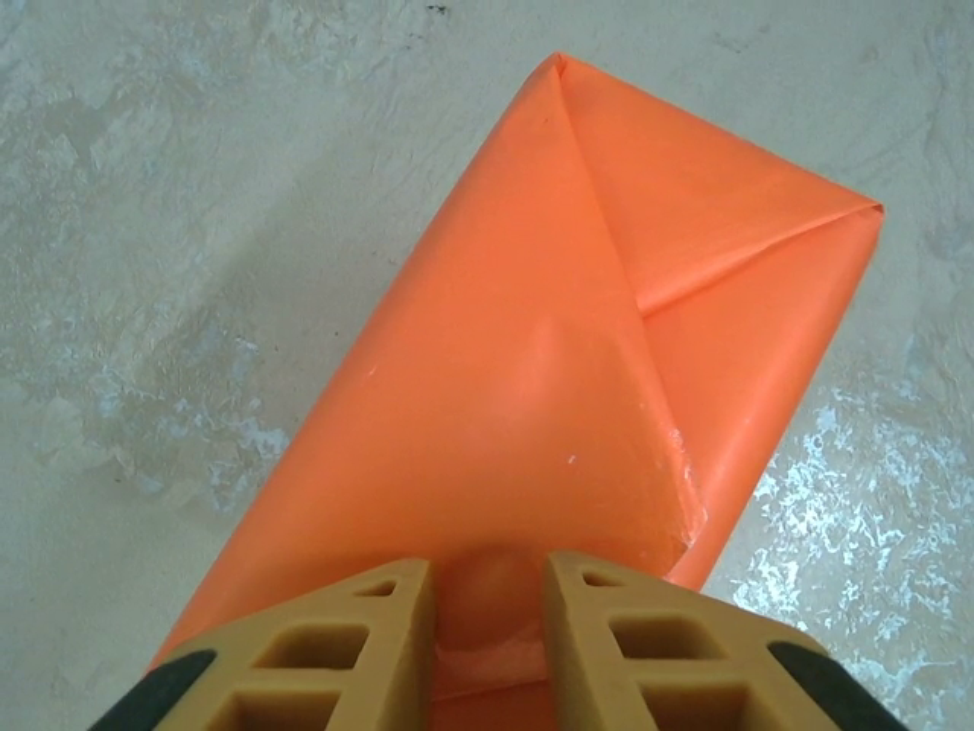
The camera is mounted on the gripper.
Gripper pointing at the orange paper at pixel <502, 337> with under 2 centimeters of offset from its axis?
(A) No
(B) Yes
(A)
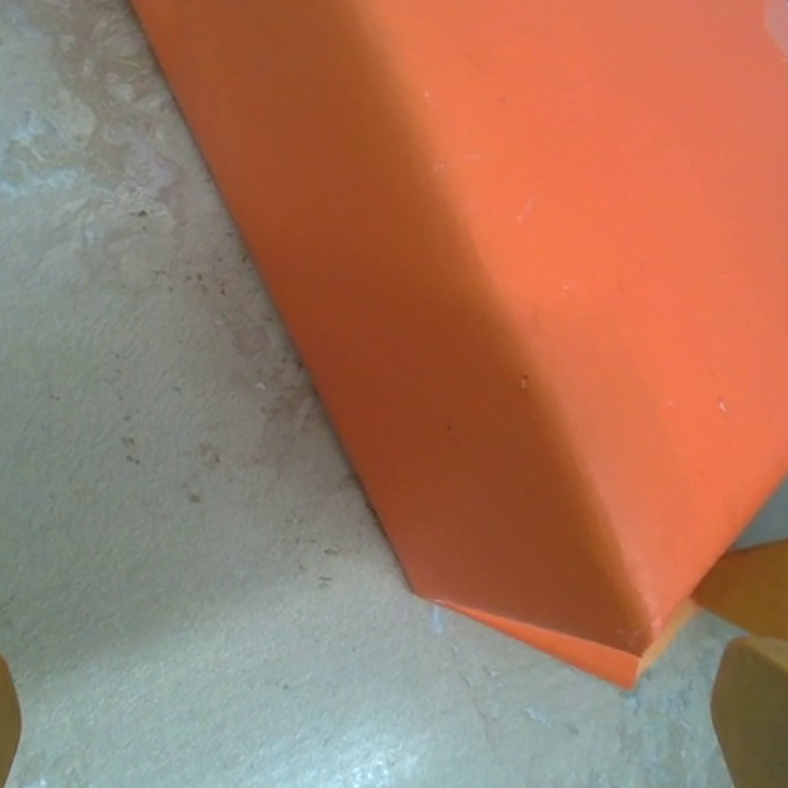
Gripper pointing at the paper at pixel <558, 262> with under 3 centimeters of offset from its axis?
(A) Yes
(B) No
(B)
